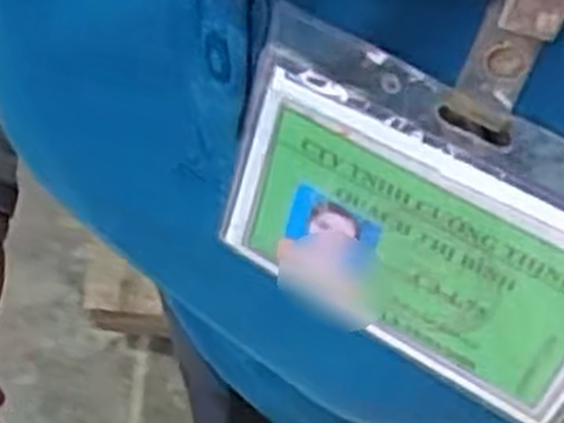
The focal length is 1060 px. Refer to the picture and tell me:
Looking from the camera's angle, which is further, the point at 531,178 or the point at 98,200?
the point at 98,200

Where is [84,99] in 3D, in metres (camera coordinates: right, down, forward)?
(-0.058, -0.033, 0.311)

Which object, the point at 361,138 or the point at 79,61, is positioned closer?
the point at 361,138

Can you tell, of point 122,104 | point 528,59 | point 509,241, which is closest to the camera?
point 528,59

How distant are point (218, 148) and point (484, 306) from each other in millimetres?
83

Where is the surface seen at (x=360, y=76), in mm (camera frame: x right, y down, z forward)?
(17, -29, 227)

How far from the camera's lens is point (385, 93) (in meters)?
0.23

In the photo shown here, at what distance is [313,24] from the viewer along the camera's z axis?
0.23m

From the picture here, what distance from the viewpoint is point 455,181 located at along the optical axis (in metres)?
0.23

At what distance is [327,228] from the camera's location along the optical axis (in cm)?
25.9

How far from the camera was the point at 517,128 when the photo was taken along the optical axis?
0.21 m

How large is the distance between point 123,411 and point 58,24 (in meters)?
1.11

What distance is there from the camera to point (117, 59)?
298 mm

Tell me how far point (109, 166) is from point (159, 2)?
59 mm

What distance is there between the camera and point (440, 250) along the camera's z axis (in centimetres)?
24.5

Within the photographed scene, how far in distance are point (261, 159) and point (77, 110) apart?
0.269 feet

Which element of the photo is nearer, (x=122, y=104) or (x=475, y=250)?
(x=475, y=250)

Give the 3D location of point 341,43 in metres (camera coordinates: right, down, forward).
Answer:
(0.013, -0.036, 0.226)

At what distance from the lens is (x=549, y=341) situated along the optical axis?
0.802 feet

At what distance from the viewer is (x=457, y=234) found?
9.44 inches

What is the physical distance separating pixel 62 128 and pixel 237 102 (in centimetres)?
7.6

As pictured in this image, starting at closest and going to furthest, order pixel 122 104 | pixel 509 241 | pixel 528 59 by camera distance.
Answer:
pixel 528 59
pixel 509 241
pixel 122 104

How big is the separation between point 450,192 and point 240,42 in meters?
0.07
